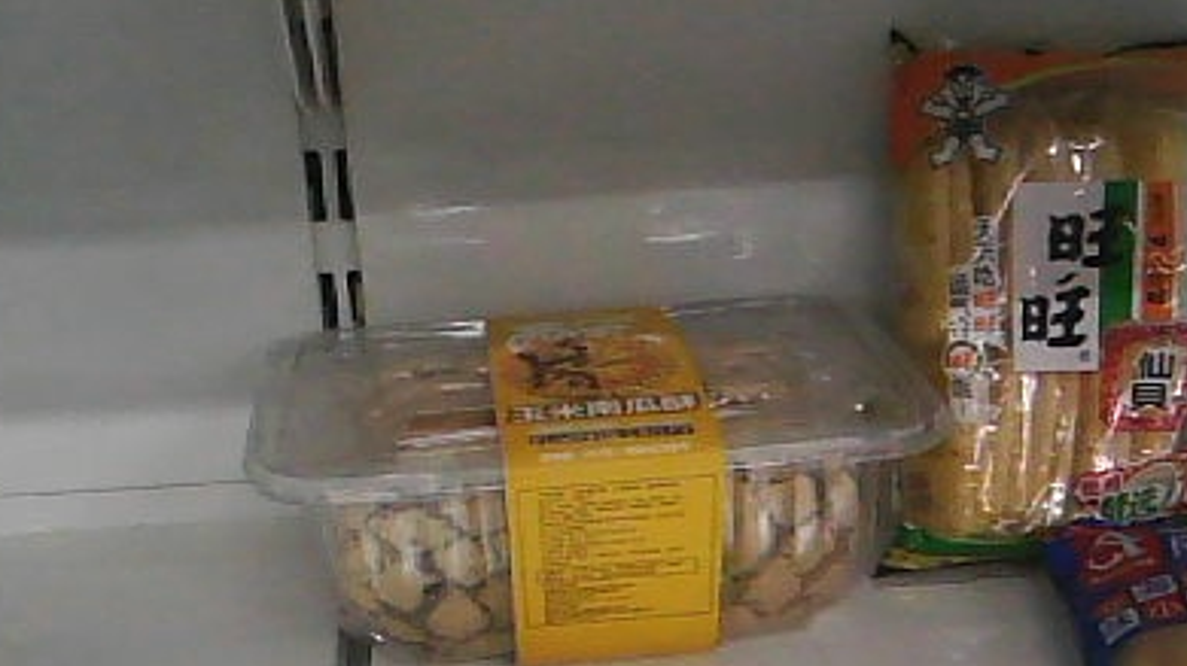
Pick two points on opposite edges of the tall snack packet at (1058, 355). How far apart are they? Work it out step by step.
Real size ≈ 18.0 cm
Edge pixels: (1056, 526), (1062, 52)
Apparent size = √((1062 − 1056)² + (526 − 52)²) = 474 px
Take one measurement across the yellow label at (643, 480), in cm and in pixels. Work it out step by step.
Real size ≈ 7.2 cm
Edge pixels: (506, 494), (724, 473)
Apparent size = √((724 − 506)² + (494 − 473)²) = 219 px
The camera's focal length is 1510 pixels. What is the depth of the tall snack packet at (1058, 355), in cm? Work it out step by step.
Distance from the camera = focal length × real size / apparent size = 1510 × 18.0 / 474 = 57.3 cm
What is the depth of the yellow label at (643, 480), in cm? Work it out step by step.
Distance from the camera = focal length × real size / apparent size = 1510 × 7.2 / 219 = 49.6 cm
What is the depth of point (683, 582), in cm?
51.6
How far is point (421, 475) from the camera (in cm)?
49.0
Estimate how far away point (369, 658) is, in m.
0.571
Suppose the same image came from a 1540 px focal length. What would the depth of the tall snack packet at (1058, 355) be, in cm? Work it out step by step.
Distance from the camera = focal length × real size / apparent size = 1540 × 18.0 / 474 = 58.5 cm
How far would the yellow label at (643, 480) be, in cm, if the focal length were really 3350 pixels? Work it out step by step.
Distance from the camera = focal length × real size / apparent size = 3350 × 7.2 / 219 = 110.1 cm
